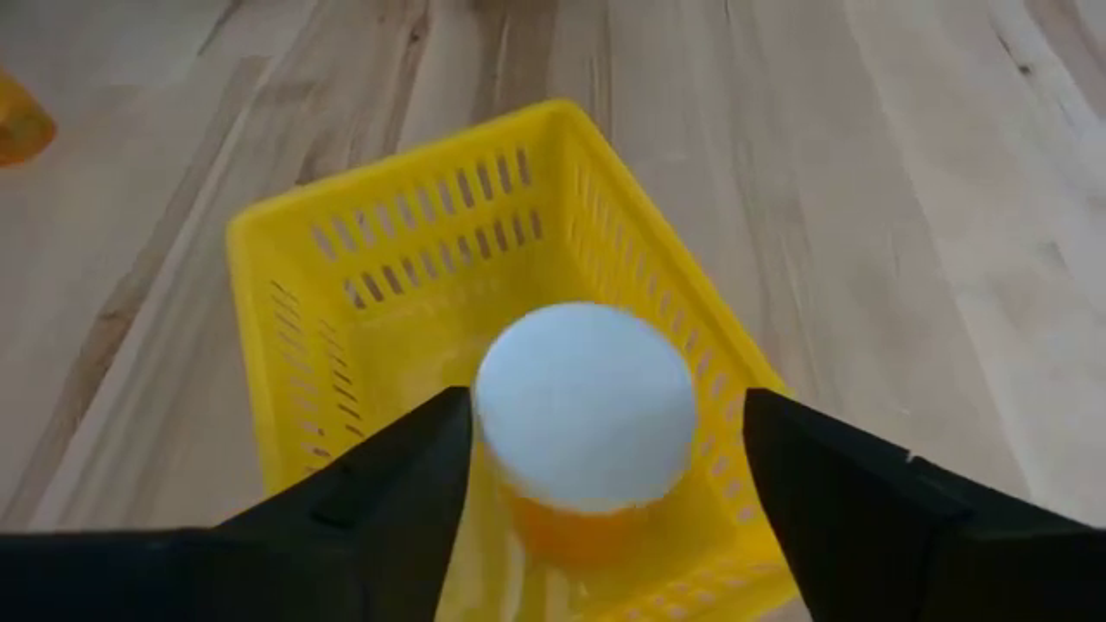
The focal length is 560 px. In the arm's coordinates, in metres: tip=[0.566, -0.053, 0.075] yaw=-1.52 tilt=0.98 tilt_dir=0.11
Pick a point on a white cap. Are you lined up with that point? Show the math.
White cap: pixel (584, 389)
Going straight down, the gripper lands at: (618, 406)
Error right in the image: about -0.007 m
Error up in the image: about 0.002 m
Image right, in the arm's axes = (cos(yaw), sin(yaw)) = (cos(-1.52), sin(-1.52)) = (0.051, -0.999)
Image up, in the arm's axes = (-sin(yaw), cos(yaw)) = (0.999, 0.051)
Move = error right * image right + error up * image up = -0.007 * (0.051, -0.999) + 0.002 * (0.999, 0.051) = (0.002, 0.007) m
Target = tip + move = (0.566, -0.053) + (0.002, 0.007) = (0.568, -0.046) m
Distance to move = sqrt(0.002^2 + 0.007^2) = 0.007 m
Lined up (within 0.02 m)? 0.007 < 0.02, so yes
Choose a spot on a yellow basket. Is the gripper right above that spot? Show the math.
Yellow basket: pixel (502, 223)
Going straight down, the gripper lands at: (618, 406)
Error right in the image: about -0.038 m
Error up in the image: about 0.096 m
Image right, in the arm's axes = (cos(yaw), sin(yaw)) = (cos(-1.52), sin(-1.52)) = (0.051, -0.999)
Image up, in the arm's axes = (-sin(yaw), cos(yaw)) = (0.999, 0.051)
Move = error right * image right + error up * image up = -0.038 * (0.051, -0.999) + 0.096 * (0.999, 0.051) = (0.094, 0.043) m
Target = tip + move = (0.566, -0.053) + (0.094, 0.043) = (0.660, -0.010) m
Distance to move = sqrt(0.094^2 + 0.043^2) = 0.103 m
Lined up (within 0.02 m)? 0.103 >= 0.02, so no
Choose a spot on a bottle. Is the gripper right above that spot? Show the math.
Bottle: pixel (28, 128)
Going straight down, the gripper lands at: (618, 406)
Error right in the image: about -0.277 m
Error up in the image: about 0.178 m
Image right, in the arm's axes = (cos(yaw), sin(yaw)) = (cos(-1.52), sin(-1.52)) = (0.051, -0.999)
Image up, in the arm's axes = (-sin(yaw), cos(yaw)) = (0.999, 0.051)
Move = error right * image right + error up * image up = -0.277 * (0.051, -0.999) + 0.178 * (0.999, 0.051) = (0.164, 0.286) m
Target = tip + move = (0.566, -0.053) + (0.164, 0.286) = (0.730, 0.233) m
Distance to move = sqrt(0.164^2 + 0.286^2) = 0.330 m
Lined up (within 0.02 m)? 0.330 >= 0.02, so no
